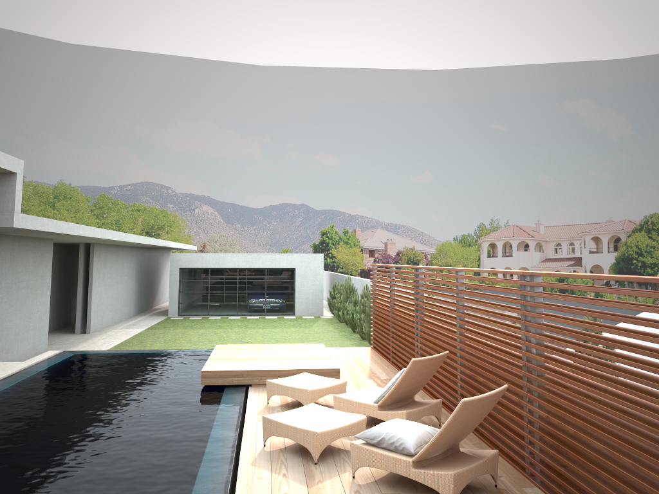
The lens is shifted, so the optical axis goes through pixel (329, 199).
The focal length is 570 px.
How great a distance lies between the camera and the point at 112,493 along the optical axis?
4487mm

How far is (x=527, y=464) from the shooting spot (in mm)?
4836

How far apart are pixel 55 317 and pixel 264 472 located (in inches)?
678

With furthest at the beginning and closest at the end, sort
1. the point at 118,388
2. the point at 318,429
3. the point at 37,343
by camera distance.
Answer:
the point at 37,343
the point at 118,388
the point at 318,429

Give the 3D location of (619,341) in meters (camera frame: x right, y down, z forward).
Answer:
(1.88, 0.93, 3.69)

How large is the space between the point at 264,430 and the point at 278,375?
266 cm

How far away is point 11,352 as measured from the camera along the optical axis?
12.9 meters

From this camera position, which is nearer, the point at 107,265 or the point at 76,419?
the point at 76,419

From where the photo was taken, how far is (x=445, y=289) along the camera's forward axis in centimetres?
704

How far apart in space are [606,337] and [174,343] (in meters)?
14.7

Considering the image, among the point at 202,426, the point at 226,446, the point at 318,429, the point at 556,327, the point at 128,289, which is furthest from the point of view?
the point at 128,289

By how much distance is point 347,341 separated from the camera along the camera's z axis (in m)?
17.1

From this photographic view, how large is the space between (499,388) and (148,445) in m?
3.48

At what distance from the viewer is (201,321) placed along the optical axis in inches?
909

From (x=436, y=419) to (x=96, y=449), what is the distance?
3638mm

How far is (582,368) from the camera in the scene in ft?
13.5

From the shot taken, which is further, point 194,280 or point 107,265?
point 194,280

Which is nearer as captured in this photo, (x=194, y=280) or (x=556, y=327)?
(x=556, y=327)

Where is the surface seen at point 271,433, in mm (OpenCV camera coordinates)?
(-559, 2279, 5522)

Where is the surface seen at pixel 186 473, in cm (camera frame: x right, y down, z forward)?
(-123, 237, 490)

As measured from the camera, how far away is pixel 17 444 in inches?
222

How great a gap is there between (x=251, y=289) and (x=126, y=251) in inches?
220

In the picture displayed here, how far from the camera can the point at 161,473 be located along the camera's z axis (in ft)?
16.1
